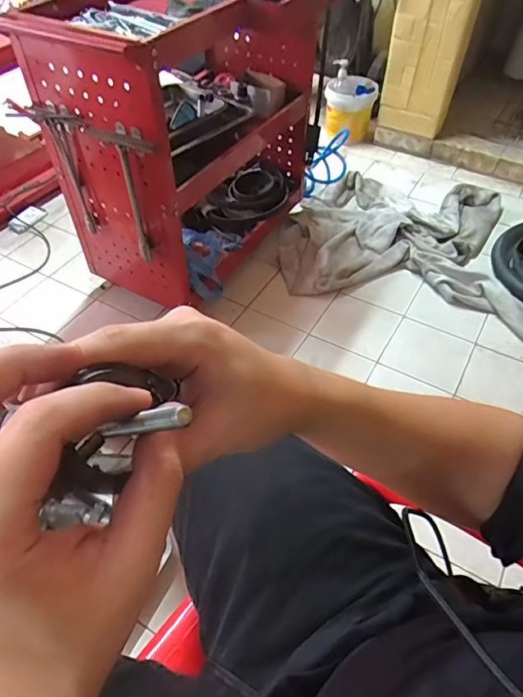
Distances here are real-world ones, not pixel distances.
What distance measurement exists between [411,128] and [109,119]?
5.108 feet

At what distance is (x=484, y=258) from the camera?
1.581 metres

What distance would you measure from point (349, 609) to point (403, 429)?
19.6 centimetres

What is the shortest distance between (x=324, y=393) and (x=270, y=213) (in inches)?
54.98

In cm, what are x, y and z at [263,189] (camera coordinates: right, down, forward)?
(0.7, -53.5, 163.6)

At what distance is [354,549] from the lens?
421 mm

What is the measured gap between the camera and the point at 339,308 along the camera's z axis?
56.97 inches

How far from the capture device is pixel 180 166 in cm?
119.3

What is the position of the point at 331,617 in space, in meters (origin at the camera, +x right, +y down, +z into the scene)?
(0.058, 0.223, 0.399)

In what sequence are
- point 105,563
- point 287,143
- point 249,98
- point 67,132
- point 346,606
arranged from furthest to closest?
point 287,143
point 249,98
point 67,132
point 346,606
point 105,563

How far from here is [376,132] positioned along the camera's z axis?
223.9 centimetres

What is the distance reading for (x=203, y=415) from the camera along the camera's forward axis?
0.216 meters

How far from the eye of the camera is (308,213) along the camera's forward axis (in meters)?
1.753

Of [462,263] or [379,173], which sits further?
[379,173]

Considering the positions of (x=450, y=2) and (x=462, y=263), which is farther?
(x=450, y=2)

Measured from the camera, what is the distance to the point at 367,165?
2.163 meters

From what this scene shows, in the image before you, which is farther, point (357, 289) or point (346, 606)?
point (357, 289)

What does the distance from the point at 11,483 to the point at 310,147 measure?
1.568 m

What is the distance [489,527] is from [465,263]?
1352mm

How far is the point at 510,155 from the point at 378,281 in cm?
107.1

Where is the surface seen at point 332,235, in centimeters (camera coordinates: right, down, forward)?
(24.0, -38.3, 165.5)

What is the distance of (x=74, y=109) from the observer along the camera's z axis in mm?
1022

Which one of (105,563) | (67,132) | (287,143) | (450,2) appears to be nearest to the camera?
(105,563)
